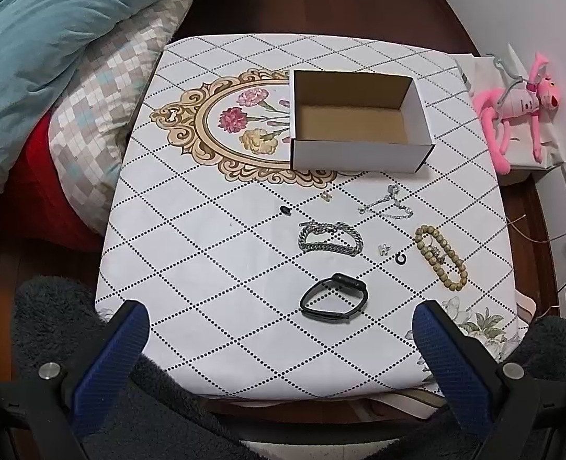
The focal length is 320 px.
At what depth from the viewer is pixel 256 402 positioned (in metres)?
0.360

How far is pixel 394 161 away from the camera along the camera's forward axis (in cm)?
39.7

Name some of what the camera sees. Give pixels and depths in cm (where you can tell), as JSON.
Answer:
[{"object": "silver chain bracelet", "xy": [330, 237]}, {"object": "wooden bead bracelet", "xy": [440, 257]}, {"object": "pink plush toy", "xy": [516, 110], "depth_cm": 72.2}, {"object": "black band", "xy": [333, 302]}, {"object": "thin silver chain", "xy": [386, 203]}, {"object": "patterned table", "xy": [197, 271], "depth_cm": 38.1}]

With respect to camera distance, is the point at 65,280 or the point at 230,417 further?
the point at 230,417

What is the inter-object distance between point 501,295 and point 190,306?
412 millimetres

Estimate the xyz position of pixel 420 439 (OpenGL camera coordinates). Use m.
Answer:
(0.156, -0.242, -0.286)

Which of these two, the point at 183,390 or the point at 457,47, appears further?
the point at 457,47

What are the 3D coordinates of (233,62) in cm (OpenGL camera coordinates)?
(-8.7, 29.0, -49.8)

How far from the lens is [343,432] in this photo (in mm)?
351

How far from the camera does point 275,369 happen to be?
0.344 meters

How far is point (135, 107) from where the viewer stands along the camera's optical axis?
1.625 feet

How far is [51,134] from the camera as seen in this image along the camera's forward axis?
15.76 inches

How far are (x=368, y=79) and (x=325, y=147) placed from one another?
13.8 cm

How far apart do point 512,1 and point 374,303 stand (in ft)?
3.916

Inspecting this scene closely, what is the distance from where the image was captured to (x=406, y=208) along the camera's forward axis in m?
0.407

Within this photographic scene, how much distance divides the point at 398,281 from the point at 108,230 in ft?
1.279

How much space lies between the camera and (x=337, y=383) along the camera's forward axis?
1.111 feet

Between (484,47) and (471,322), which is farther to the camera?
(484,47)
